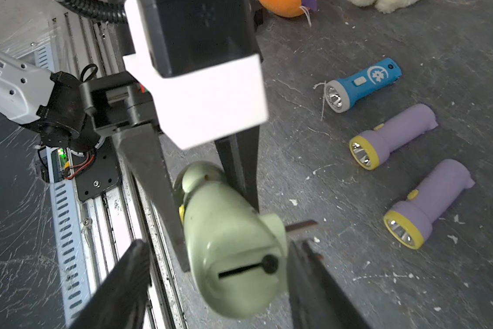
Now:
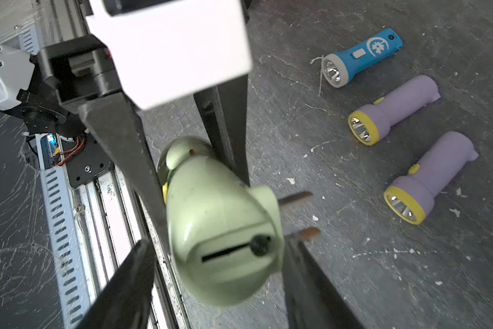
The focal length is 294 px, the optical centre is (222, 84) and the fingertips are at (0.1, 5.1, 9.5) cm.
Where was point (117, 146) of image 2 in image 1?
[144, 171]
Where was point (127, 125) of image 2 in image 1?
[153, 152]
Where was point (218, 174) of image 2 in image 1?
[231, 200]
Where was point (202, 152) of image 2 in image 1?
[216, 178]
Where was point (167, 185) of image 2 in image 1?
[184, 207]
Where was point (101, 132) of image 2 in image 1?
[131, 157]
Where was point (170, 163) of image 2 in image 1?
[186, 186]
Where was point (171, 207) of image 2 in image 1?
[189, 228]
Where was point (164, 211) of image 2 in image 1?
[181, 231]
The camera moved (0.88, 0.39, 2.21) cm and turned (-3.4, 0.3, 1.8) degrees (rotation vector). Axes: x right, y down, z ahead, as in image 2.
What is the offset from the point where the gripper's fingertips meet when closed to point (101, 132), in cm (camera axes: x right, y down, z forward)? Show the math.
In image 1: (131, 157)
Lens distortion: small
Corrected for the turn = (131, 157) rotated by (3.4, -0.3, -1.8) degrees = (133, 142)
Shift in x = 133 - 101 = 32 px
Pixels from centre = 133 - 222 = -89 px
Depth = (focal length * move right - pixels from centre * move ahead) / shift = (294 * 0.88 - (-89) * 2.21) / 32 = (258.72 - (-196.69)) / 32 = 455.41 / 32 = 14.2 cm
Right of the camera = (x - centre x) * depth / focal length = (101 - 222) * 14.2 / 294 = -5.8 cm
Down from the camera = (y - centre y) * depth / focal length = (132 - 84) * 14.2 / 294 = 2.3 cm
From the fingertips = (right, down, depth) - fingertips = (-5.8, 2.3, 14.2) - (0.1, 5.1, 9.5) = (-5.9, -2.8, 4.7) cm
If I closed now, would that point be between the fingertips? no
